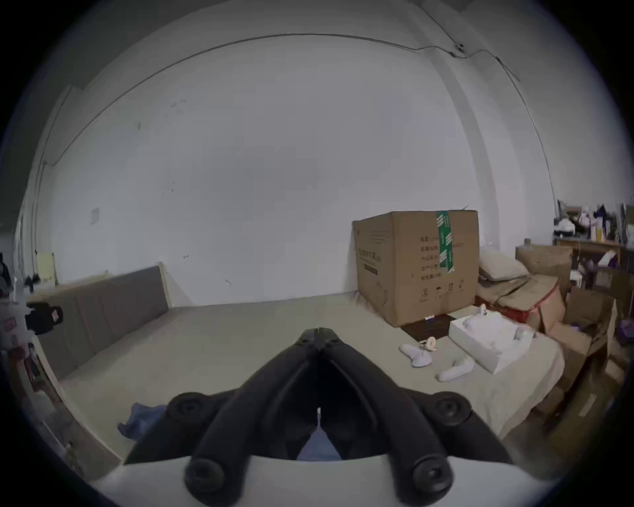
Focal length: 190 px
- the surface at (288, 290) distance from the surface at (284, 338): 0.53 m.
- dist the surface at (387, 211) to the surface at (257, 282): 1.08 m.
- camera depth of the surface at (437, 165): 1.30 m.
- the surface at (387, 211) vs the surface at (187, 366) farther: The surface at (387, 211).
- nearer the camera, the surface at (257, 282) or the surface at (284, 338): The surface at (284, 338).
